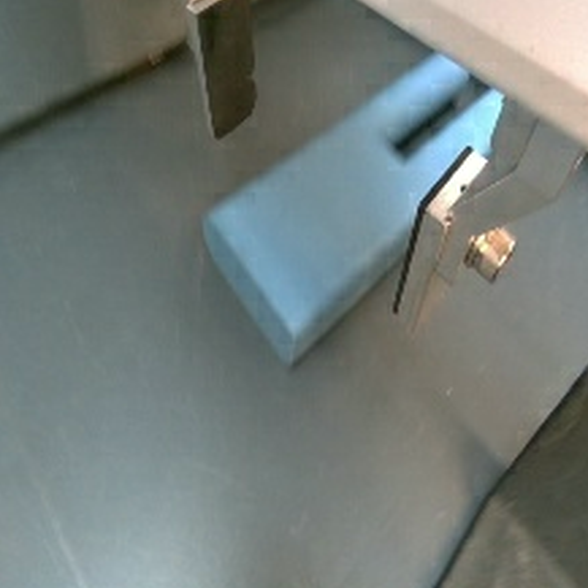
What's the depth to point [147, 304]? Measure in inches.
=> 6.1
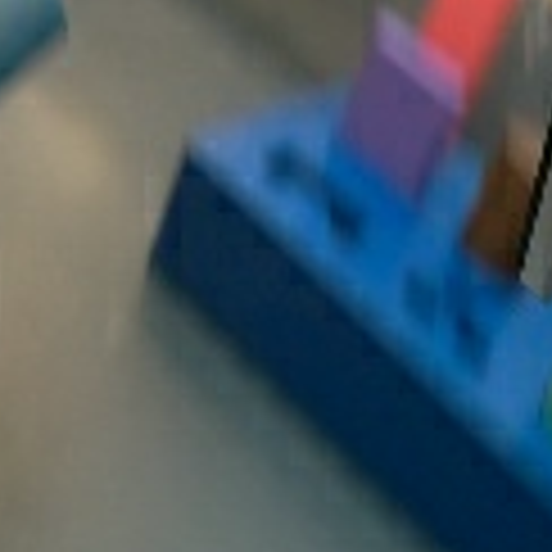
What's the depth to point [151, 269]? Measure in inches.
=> 12.7
